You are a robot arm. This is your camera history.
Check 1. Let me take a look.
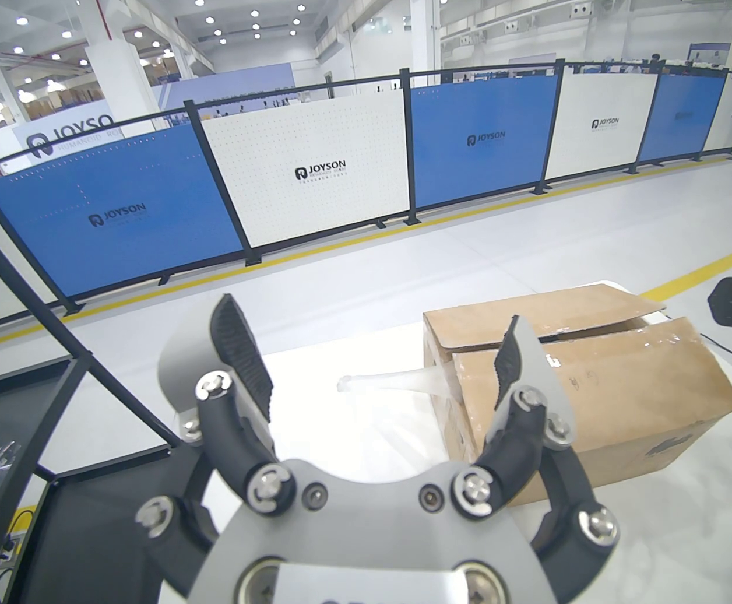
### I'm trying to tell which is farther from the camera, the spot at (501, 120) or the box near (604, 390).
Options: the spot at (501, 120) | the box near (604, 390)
the spot at (501, 120)

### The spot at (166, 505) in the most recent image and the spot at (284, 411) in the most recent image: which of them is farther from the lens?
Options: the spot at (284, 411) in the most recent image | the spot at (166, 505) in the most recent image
the spot at (284, 411) in the most recent image

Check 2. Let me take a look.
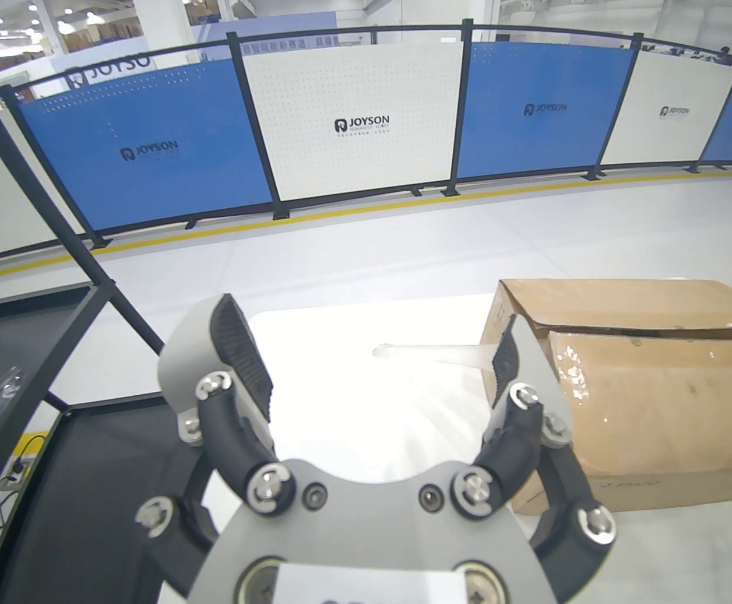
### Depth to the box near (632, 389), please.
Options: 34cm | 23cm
23cm

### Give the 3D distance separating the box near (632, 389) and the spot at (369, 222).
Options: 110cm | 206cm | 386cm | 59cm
206cm

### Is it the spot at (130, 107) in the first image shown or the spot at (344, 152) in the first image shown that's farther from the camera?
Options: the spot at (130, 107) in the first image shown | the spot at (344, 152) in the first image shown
the spot at (130, 107) in the first image shown

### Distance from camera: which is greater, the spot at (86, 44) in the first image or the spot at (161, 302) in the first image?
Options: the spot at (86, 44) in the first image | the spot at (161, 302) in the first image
the spot at (86, 44) in the first image

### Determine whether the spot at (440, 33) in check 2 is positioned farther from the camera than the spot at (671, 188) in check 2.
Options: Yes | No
No

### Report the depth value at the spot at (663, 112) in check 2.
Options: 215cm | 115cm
215cm

